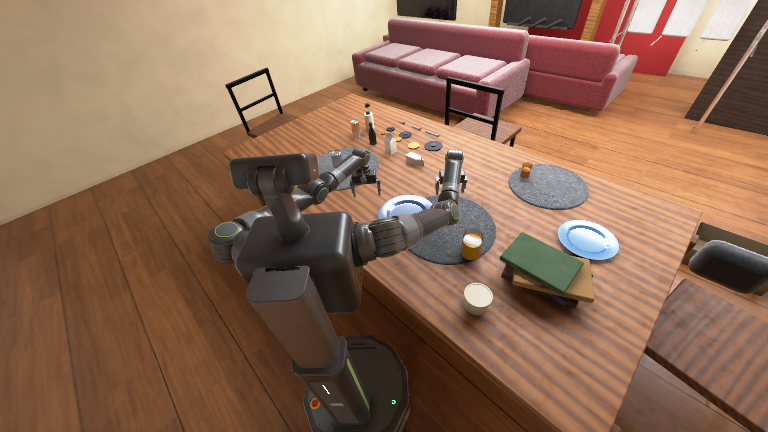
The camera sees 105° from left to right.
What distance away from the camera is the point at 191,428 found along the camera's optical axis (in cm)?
162.5

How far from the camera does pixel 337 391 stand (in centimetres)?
99.5

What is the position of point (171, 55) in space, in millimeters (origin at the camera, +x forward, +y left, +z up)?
(3508, 2497, 1886)

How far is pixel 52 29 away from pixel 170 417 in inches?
144.20

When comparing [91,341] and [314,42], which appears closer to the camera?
[91,341]

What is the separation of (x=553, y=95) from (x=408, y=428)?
12.831 feet

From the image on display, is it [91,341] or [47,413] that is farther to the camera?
[91,341]

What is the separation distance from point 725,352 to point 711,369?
114 mm

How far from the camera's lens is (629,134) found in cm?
322.7

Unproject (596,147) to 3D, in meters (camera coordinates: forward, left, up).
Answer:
(3.115, -2.217, 0.715)

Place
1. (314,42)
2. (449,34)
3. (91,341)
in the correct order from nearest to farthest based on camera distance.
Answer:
(91,341), (449,34), (314,42)

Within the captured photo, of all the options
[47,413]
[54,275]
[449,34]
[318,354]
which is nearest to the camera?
[318,354]

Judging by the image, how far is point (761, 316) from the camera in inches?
69.04

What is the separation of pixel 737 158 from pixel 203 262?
4.889 meters

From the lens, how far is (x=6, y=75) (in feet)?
9.035

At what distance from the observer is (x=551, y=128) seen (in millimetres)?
3469

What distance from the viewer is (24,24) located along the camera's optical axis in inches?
106.24

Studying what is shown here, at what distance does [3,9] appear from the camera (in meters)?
2.589

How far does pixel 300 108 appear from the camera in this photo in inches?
180.64

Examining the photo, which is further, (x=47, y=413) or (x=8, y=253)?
(x=8, y=253)

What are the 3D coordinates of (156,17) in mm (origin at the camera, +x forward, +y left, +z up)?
(3277, 2497, 2179)

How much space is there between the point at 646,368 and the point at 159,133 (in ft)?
16.785

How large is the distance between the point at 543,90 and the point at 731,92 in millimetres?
1695
